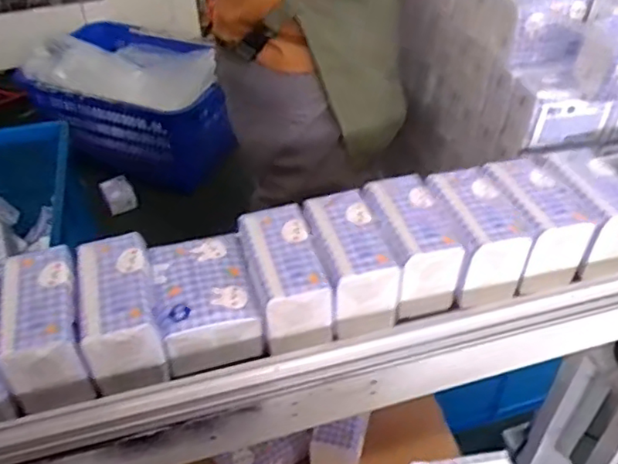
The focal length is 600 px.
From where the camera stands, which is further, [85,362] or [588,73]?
[588,73]

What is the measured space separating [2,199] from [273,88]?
1.073 m

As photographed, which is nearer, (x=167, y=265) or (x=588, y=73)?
(x=167, y=265)

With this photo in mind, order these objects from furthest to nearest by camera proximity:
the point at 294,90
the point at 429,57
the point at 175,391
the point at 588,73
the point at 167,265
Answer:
the point at 429,57 > the point at 294,90 > the point at 588,73 > the point at 167,265 > the point at 175,391

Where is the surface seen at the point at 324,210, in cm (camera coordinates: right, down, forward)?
(1.6, -2.2, 60.8)

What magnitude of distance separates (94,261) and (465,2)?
0.692 meters

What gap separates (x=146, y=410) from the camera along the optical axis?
0.502 meters

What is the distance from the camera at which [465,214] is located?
0.594 m

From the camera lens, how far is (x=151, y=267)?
566 millimetres

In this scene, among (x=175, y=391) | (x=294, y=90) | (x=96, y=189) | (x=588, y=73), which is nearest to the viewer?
(x=175, y=391)

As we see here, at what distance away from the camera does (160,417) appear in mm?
514

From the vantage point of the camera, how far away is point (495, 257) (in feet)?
1.871

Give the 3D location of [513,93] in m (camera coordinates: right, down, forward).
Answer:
(0.285, -0.194, 0.833)

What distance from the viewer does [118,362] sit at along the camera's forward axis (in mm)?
515

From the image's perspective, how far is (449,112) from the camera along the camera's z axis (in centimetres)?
103.1

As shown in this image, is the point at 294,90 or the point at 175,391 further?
the point at 294,90

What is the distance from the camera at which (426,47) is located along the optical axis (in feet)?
3.523

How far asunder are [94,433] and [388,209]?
1.114ft

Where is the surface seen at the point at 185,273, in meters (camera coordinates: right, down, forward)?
(-0.118, 0.039, 0.570)

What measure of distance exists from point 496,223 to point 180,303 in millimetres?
312

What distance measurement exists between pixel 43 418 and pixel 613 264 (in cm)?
57.1

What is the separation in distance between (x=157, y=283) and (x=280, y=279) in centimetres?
11.9

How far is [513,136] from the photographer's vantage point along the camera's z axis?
33.66 inches
